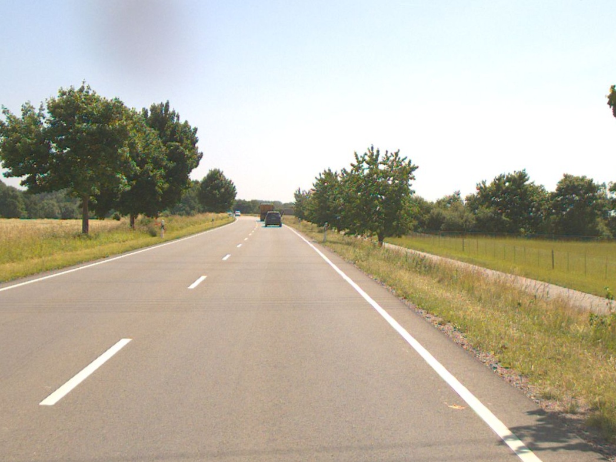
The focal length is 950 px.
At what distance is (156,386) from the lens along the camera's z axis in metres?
8.48

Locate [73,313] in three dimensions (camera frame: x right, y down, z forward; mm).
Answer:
(-3504, 1184, 14261)

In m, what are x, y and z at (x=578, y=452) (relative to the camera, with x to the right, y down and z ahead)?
(1.78, 1.39, 6.27)

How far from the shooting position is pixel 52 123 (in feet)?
142

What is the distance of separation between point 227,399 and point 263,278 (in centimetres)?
1493

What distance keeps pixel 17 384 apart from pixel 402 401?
3467 mm

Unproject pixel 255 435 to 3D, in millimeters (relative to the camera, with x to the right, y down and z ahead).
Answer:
(-367, 1354, 6638)

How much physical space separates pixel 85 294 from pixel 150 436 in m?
11.7

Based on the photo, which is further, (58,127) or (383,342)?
(58,127)

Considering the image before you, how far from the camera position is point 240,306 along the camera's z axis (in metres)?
15.6

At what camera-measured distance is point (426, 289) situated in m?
20.1

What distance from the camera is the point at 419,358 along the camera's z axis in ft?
33.8

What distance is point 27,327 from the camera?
12535mm

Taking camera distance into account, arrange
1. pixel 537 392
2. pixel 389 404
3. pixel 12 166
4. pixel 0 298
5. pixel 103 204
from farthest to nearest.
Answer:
1. pixel 103 204
2. pixel 12 166
3. pixel 0 298
4. pixel 537 392
5. pixel 389 404

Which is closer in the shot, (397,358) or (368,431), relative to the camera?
(368,431)

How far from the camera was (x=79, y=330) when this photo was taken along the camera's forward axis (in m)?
12.4

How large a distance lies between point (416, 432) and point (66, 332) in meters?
6.59

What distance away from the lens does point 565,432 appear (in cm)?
685

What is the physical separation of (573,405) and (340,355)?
320 cm

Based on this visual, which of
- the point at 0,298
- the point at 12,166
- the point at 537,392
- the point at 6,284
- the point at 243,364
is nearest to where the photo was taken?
the point at 537,392

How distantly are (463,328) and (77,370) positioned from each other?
231 inches

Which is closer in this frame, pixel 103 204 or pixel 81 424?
pixel 81 424

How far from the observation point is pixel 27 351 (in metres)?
10.5
